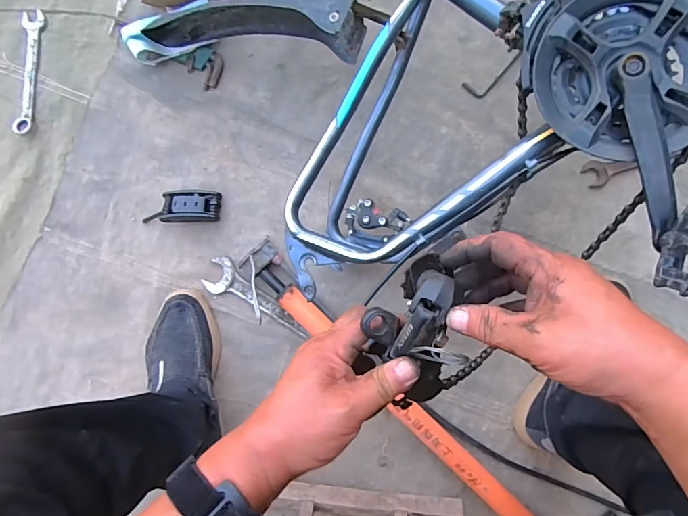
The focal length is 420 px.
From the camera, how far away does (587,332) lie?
0.221m

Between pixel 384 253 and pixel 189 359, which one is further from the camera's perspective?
pixel 189 359

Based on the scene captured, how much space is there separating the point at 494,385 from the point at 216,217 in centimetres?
49.9

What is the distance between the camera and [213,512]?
0.252m

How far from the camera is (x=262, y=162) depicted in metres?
0.649

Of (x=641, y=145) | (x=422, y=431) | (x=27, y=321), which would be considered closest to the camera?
(x=641, y=145)

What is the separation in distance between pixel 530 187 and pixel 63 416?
2.130 feet

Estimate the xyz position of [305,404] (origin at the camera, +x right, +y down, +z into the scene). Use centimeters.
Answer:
(-2.5, 9.6, 27.9)

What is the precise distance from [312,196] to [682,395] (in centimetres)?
52.5

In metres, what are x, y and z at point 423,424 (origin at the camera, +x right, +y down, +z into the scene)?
(0.118, 0.242, 0.611)

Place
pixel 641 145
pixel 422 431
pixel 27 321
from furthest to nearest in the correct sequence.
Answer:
pixel 27 321 > pixel 422 431 > pixel 641 145

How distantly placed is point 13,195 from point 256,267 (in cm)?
40.1

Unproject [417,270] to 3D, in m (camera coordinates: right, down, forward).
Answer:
(0.055, 0.009, 0.309)

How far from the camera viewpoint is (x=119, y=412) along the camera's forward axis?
47.3 cm

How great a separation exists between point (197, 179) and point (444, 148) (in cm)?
38.5

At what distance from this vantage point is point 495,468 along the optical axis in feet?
2.061

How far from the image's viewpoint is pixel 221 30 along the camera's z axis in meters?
0.601

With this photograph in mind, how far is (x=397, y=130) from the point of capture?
24.97 inches

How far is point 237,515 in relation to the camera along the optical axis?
25.3 centimetres

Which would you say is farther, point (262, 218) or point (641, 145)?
point (262, 218)

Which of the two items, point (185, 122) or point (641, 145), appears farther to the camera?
point (185, 122)

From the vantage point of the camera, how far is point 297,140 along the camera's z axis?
0.639m

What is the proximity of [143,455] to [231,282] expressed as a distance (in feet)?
0.869
